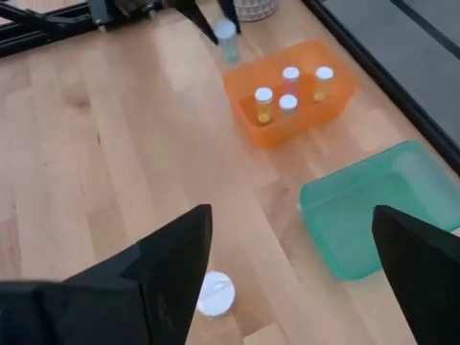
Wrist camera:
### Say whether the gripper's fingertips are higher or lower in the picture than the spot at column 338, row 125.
lower

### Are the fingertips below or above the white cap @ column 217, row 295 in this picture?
above

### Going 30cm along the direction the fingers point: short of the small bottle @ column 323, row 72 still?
yes

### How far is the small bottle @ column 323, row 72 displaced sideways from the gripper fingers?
right 91mm

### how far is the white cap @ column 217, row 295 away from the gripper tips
roughly 260mm

